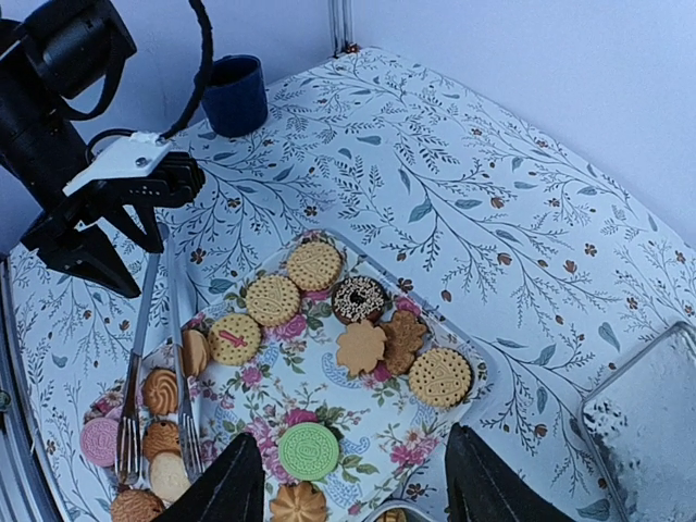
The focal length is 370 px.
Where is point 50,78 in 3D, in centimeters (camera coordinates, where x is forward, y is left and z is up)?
(15.9, 18.6, 11.2)

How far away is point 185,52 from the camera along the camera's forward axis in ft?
1.54

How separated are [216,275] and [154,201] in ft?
0.49

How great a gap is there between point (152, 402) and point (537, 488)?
12.31 inches

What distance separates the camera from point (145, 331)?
28.7 cm

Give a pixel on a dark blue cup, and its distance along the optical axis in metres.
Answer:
[237,96], 0.411 metres

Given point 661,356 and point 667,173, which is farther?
point 667,173

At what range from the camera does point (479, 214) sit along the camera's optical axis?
371mm

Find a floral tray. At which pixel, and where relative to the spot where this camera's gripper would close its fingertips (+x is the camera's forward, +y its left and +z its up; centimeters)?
[326,392], offset (18.1, 1.9, -5.0)

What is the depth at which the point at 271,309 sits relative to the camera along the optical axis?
0.30 metres

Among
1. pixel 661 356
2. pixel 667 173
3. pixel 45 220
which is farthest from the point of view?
pixel 667 173

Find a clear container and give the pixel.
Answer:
(648, 424)

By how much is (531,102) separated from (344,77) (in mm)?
288

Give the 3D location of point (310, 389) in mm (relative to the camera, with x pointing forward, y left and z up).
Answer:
(276, 30, -102)

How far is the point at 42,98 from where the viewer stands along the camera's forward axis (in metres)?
0.17

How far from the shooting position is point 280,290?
315 mm

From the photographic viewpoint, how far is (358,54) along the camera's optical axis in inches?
23.26

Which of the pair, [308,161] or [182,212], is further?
[308,161]

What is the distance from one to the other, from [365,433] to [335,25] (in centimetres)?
67.7

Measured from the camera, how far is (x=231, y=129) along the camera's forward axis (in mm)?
453
